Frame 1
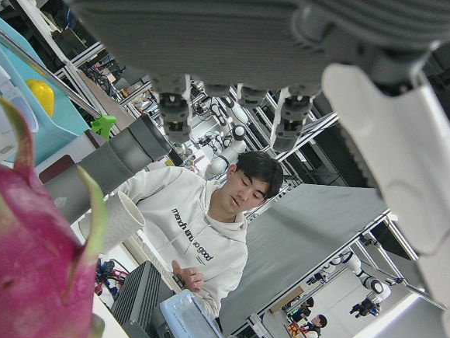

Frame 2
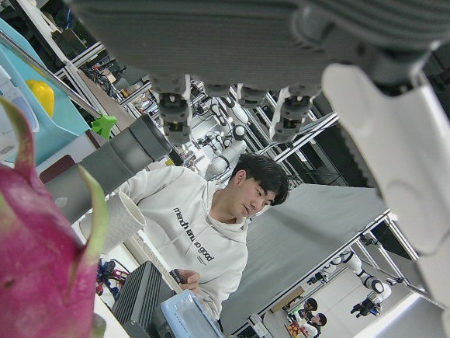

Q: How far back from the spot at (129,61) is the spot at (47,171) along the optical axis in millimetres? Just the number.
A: 524
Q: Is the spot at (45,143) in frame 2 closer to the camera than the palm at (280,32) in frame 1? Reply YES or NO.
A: NO
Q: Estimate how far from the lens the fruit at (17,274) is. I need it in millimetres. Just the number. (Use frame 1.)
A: 134
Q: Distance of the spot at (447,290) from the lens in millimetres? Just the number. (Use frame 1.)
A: 94
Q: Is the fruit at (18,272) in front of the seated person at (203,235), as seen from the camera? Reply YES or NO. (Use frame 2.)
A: YES
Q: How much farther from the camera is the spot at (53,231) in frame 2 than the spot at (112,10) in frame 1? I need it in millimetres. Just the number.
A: 72
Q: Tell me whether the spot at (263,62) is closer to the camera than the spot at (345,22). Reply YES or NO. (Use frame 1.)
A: NO
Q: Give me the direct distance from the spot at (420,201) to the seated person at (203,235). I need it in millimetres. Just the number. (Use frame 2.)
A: 1278
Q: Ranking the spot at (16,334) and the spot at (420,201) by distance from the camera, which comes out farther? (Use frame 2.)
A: spot at (16,334)
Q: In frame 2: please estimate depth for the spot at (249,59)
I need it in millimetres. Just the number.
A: 91
